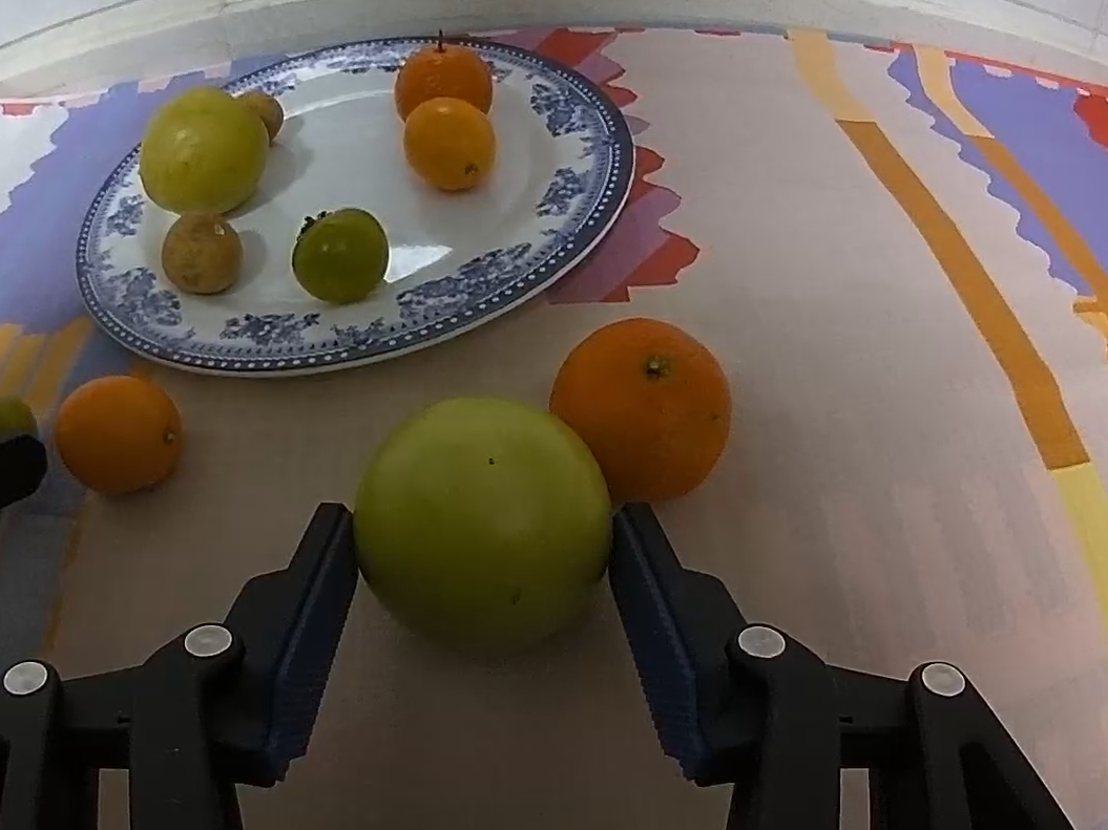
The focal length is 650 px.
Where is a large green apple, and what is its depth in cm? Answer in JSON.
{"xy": [482, 504], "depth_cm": 9.9}
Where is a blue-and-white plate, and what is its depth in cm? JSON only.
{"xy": [476, 253], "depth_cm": 19.8}
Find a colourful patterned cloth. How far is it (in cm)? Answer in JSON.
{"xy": [1019, 366], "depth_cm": 16.1}
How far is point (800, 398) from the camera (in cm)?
16.3
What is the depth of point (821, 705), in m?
0.059
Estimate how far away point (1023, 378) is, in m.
0.158
